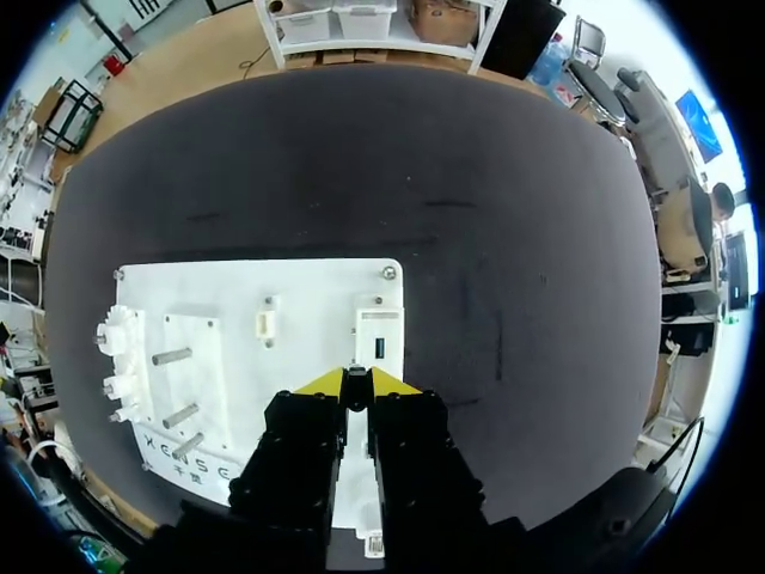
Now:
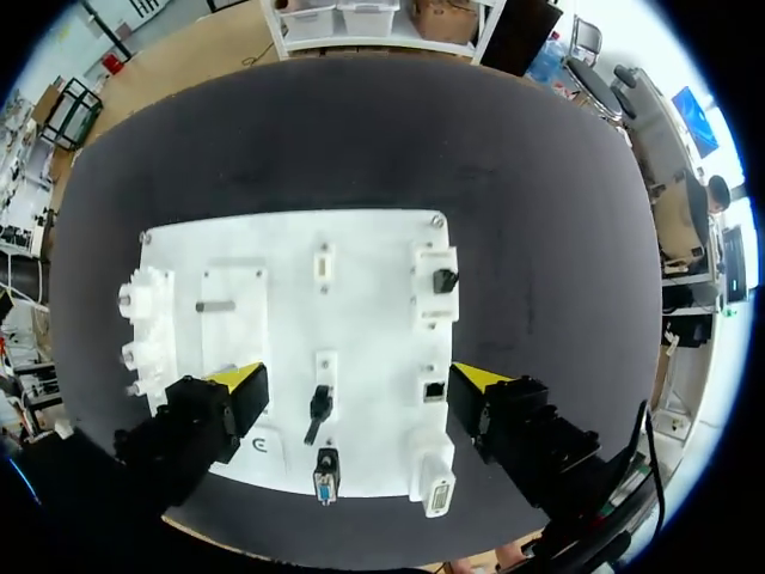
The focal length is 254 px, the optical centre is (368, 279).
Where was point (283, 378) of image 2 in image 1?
[238, 420]
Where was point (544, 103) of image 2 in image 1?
[534, 117]
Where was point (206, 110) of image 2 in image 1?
[174, 142]
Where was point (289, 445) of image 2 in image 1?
hidden
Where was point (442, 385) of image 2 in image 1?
hidden
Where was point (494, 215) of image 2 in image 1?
[461, 259]
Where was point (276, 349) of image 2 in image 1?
[230, 395]
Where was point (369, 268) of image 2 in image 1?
[314, 323]
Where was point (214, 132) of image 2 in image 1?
[179, 167]
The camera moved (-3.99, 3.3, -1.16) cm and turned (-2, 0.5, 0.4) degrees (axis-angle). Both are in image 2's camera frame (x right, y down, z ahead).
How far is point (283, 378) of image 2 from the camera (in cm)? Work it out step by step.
Match in image 1: (238, 420)
Lens distortion: too large to triangulate
Depth ≈ 17.6 cm
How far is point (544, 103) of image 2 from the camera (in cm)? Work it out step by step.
Match in image 1: (534, 117)
Lens distortion: too large to triangulate
Depth ≈ 21.5 cm
